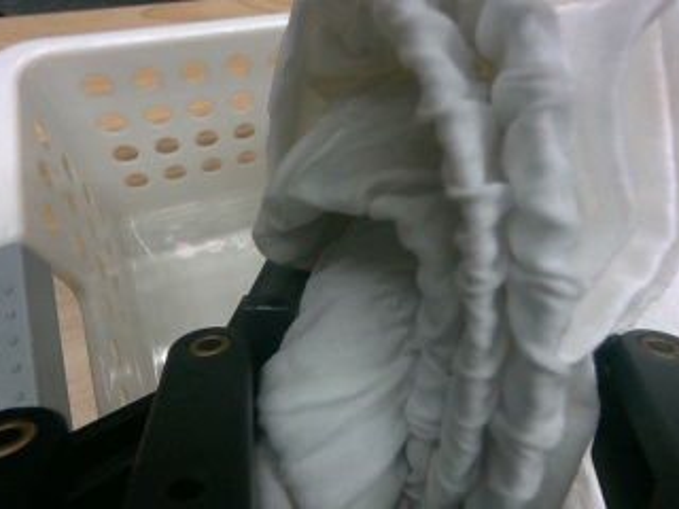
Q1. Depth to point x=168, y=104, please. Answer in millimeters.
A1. Roughly 165 mm.

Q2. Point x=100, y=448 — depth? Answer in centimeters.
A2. Somewhere near 6.7 cm.

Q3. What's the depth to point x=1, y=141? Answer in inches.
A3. 4.7 in or so.

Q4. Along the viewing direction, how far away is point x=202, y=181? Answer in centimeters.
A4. About 20.1 cm from the camera.

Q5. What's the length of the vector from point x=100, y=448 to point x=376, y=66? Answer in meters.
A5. Close to 0.069 m.

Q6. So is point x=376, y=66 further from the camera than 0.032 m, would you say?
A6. Yes

